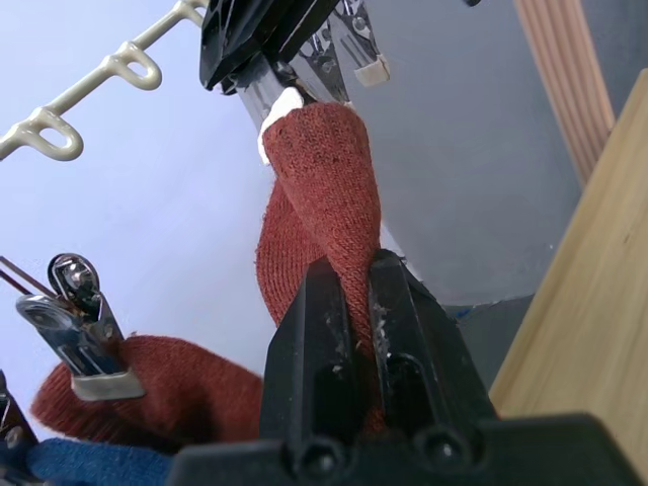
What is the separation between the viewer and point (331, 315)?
7.3 cm

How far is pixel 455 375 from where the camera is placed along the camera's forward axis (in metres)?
0.063

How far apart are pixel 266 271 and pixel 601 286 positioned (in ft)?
0.890

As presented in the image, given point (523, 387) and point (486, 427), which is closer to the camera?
point (486, 427)

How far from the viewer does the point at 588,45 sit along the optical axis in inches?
13.01

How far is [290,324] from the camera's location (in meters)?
0.074

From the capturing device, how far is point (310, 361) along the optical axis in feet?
0.213

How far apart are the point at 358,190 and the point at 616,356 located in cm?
23.7

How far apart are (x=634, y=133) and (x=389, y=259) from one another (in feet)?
1.371

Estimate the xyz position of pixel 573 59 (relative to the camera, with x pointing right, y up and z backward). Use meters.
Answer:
(0.224, 0.162, -0.349)

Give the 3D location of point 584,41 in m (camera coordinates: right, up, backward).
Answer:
(0.222, 0.170, -0.331)

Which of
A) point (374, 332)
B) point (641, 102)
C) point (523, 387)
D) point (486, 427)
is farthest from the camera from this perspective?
point (641, 102)

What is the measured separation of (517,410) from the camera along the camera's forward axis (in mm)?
239

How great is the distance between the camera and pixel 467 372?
6.4 cm

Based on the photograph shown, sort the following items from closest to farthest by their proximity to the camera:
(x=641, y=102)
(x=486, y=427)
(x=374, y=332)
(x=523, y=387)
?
(x=486, y=427), (x=374, y=332), (x=523, y=387), (x=641, y=102)

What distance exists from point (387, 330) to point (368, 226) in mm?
28

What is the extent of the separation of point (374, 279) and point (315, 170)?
0.098 ft

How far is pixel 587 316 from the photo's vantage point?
264mm

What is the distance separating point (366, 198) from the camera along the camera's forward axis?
9.1 centimetres

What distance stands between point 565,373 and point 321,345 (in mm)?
240

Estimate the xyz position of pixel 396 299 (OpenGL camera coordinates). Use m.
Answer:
(0.014, -0.010, -0.073)

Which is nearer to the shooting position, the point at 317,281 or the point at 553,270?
the point at 317,281
